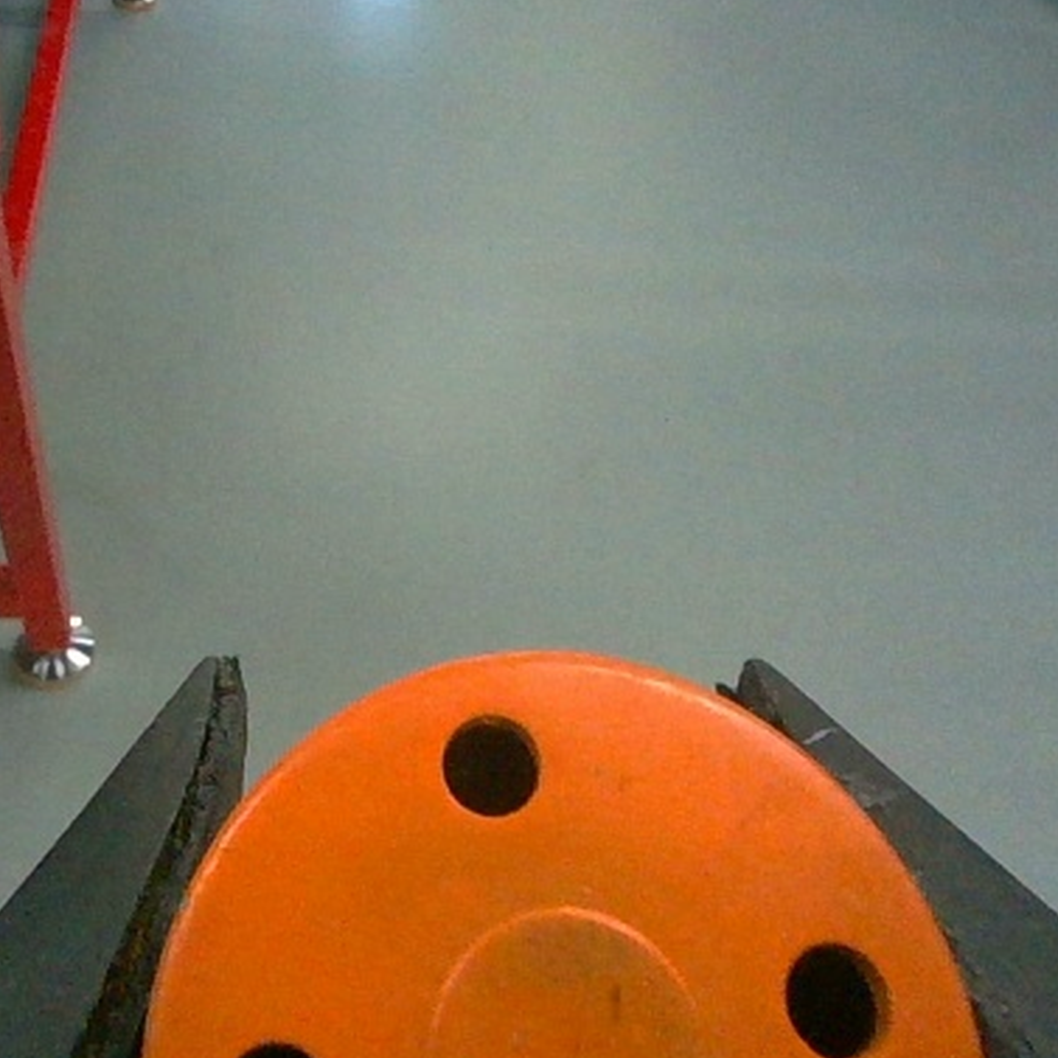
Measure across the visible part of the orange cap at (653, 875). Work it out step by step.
Real size ≈ 4.2 cm
Edges: (195, 875), (910, 875)
Size in the image = 910 − 195 = 715 px
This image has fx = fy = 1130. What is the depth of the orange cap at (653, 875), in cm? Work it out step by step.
Distance = focal length × real size ÷ size in the image = 1130 × 4.2 ÷ 715 = 6.6 cm
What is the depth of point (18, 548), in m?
0.986
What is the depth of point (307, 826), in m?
0.065
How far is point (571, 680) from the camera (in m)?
0.068
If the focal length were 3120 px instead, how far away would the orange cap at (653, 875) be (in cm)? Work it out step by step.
Distance = focal length × real size ÷ size in the image = 3120 × 4.2 ÷ 715 = 18.3 cm
